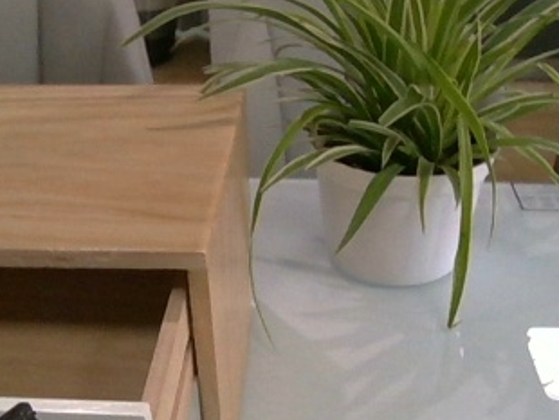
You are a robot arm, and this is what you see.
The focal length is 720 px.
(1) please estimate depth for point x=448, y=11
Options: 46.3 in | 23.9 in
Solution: 23.9 in
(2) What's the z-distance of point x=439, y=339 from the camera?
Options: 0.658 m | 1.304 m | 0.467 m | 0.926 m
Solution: 0.658 m
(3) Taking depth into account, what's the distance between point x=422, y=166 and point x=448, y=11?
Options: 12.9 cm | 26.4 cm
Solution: 12.9 cm
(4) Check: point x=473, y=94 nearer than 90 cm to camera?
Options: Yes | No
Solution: Yes
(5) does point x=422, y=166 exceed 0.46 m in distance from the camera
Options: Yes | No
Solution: Yes
